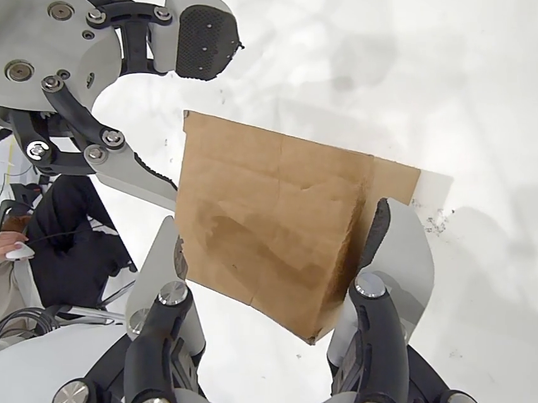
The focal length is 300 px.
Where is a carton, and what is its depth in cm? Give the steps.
Location: (269, 219)
Edge pixels: (262, 313), (305, 140)
Apparent size = √((305 − 262)² + (313 − 140)²) = 178 px
Actual size ≈ 7.6 cm
Depth = focal length × actual size / apparent size = 300 × 7.6 / 178 = 12.8 cm
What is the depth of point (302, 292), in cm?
12.3
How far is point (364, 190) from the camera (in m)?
0.114
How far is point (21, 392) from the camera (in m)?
0.316
